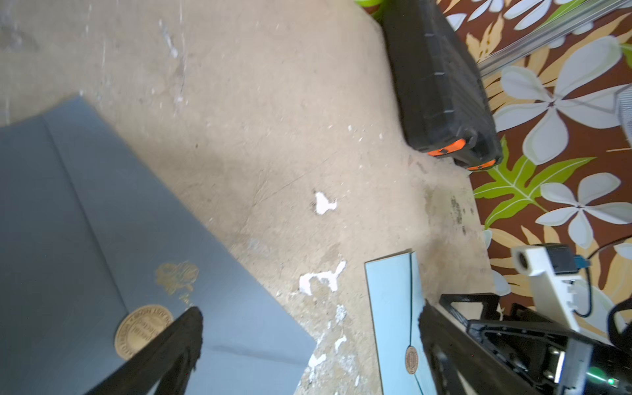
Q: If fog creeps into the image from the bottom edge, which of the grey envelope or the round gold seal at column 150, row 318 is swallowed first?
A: the round gold seal
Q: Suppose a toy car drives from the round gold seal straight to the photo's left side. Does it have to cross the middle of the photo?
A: no
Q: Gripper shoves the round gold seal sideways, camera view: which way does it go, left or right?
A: left
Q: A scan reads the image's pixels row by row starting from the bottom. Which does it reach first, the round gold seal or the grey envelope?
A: the round gold seal
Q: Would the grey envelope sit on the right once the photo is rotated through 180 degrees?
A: yes
